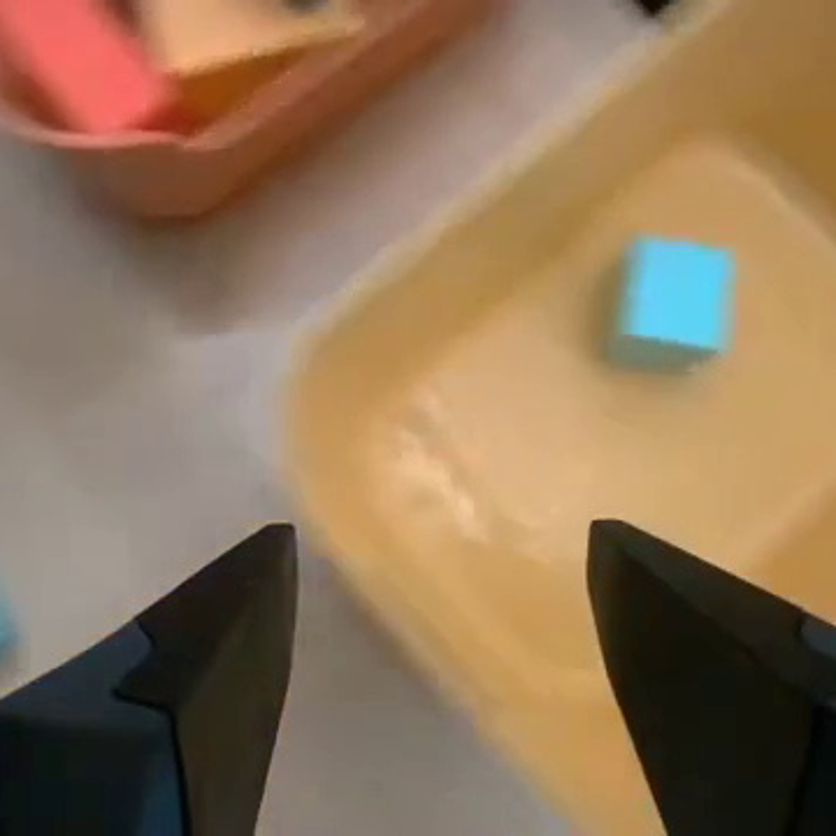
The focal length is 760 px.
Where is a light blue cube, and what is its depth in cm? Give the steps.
Location: (672, 328)
Opposite edges: (662, 369), (687, 242)
Size in the image = √((687 - 662)² + (369 - 242)²) = 129 px
Real size ≈ 3.8 cm
Distance from the camera = focal length · real size / size in the image = 760 · 3.8 / 129 = 22.4 cm
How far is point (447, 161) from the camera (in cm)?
25.3
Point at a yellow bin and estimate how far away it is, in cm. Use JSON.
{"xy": [800, 460], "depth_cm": 23.4}
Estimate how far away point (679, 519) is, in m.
0.233
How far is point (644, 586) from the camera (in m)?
0.085
